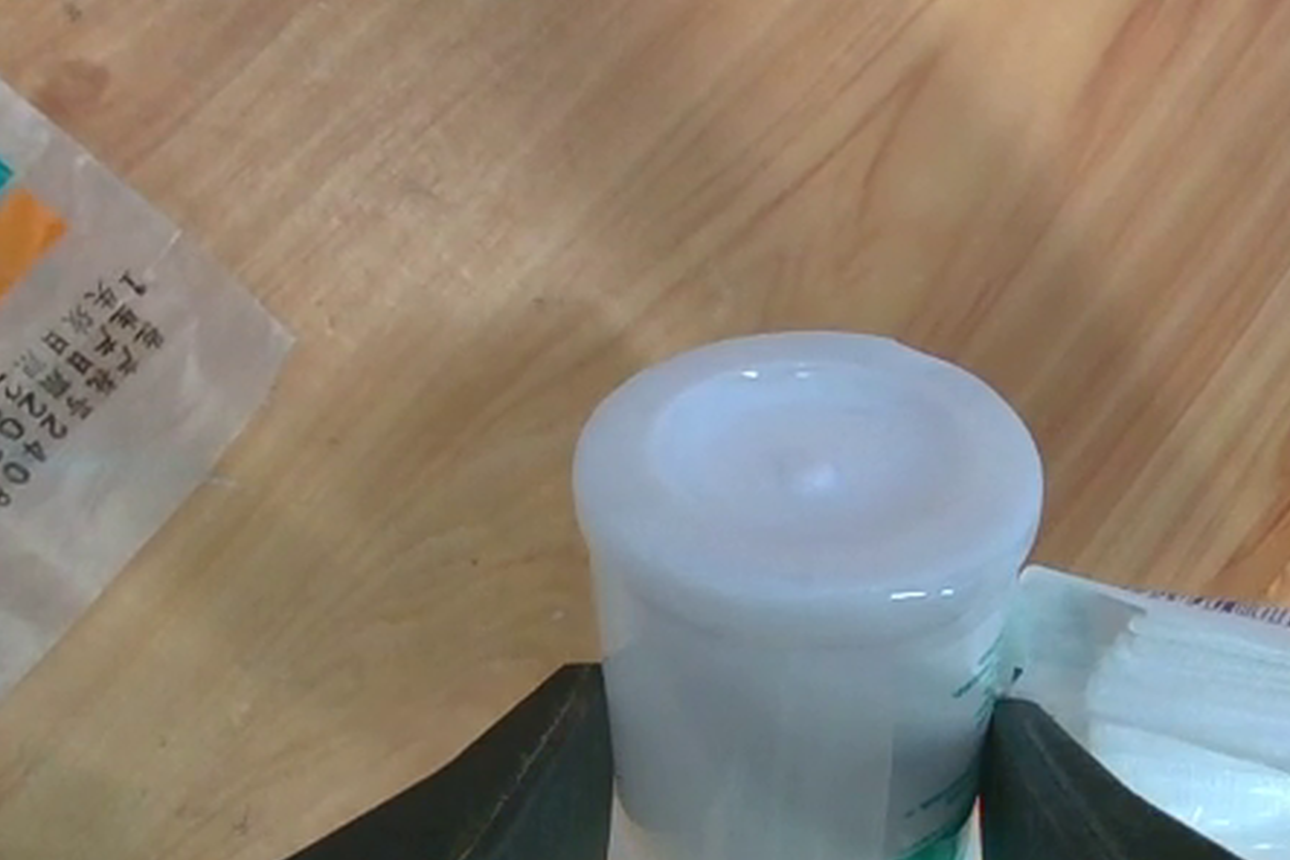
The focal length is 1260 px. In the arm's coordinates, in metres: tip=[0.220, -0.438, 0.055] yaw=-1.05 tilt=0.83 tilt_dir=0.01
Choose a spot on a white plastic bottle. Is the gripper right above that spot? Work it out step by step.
White plastic bottle: at (806, 480)
Spot straight below the gripper: (791, 706)
Offset right in the picture ≈ -0.010 m
Offset up in the picture ≈ 0.030 m
Picture right, in the arm's axes = (cos(yaw), sin(yaw)) = (cos(-1.05), sin(-1.05)) = (0.498, -0.867)
Picture up, in the arm's axes = (-sin(yaw), cos(yaw)) = (0.867, 0.498)
Move = offset right * picture right + offset up * picture up = -0.010 * (0.498, -0.867) + 0.030 * (0.867, 0.498) = (0.021, 0.024) m
Target = tip + move = (0.220, -0.438) + (0.021, 0.024) = (0.241, -0.414) m
Distance to move = sqrt(0.021^2 + 0.024^2) = 0.032 m
Lined up (within 0.02 m)? 0.032 >= 0.02, so no
